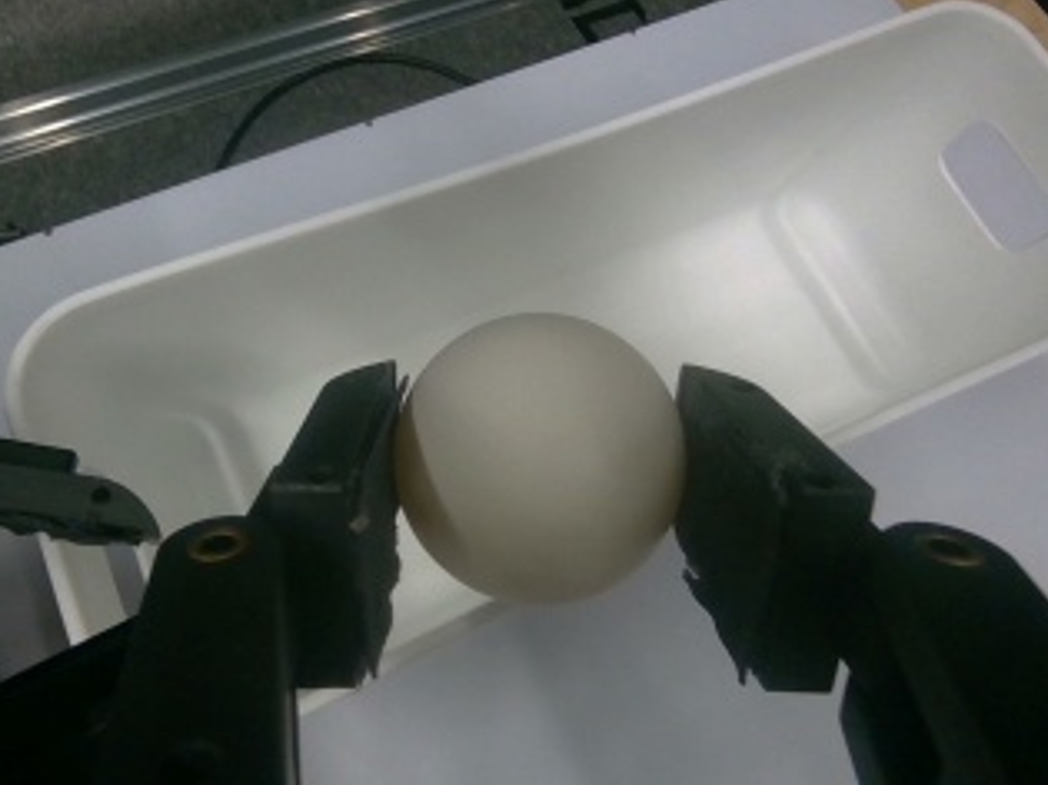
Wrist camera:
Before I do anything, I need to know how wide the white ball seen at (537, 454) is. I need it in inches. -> ~1.4 in
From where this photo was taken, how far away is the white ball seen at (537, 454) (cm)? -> ~8.6 cm
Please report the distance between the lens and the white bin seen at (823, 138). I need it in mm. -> ~247 mm
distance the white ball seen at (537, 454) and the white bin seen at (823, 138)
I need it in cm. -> ~21.9 cm
